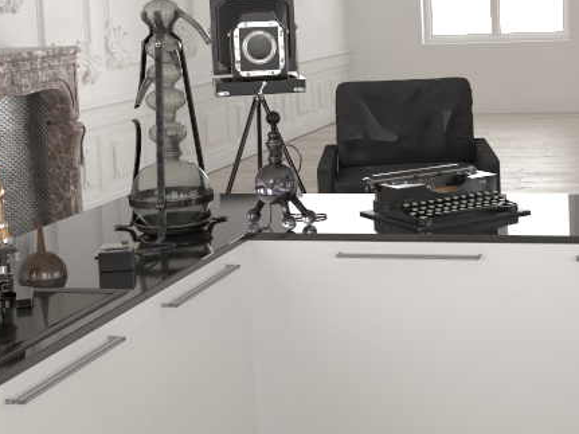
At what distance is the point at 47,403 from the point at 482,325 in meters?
1.19

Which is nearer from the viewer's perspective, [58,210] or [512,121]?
[58,210]

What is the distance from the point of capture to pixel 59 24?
7.93m

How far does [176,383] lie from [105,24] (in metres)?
6.04

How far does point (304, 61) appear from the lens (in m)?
12.4

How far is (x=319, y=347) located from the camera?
3.18m

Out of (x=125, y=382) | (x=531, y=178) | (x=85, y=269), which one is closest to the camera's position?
(x=125, y=382)

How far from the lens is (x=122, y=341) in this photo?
8.08 feet

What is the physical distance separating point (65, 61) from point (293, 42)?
4.42ft

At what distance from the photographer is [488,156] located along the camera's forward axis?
20.7 feet

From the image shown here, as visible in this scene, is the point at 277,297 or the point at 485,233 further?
the point at 277,297

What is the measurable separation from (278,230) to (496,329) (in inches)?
24.7

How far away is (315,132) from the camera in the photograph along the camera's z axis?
12.7 metres

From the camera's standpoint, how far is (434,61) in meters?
13.8

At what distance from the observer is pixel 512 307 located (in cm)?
298

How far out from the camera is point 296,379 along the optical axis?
127 inches

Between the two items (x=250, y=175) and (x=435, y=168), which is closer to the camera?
(x=435, y=168)

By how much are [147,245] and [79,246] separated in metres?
0.18

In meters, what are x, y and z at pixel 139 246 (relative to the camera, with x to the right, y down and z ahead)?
(-0.38, 0.07, 3.10)

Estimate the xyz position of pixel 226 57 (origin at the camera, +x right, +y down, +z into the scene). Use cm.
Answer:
(-37, -94, 701)

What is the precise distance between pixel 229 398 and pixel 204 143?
7.19m

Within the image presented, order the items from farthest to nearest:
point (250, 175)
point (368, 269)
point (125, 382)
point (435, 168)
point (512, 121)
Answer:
point (512, 121) → point (250, 175) → point (435, 168) → point (368, 269) → point (125, 382)

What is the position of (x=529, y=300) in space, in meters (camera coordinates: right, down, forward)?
(0.60, 0.21, 2.96)
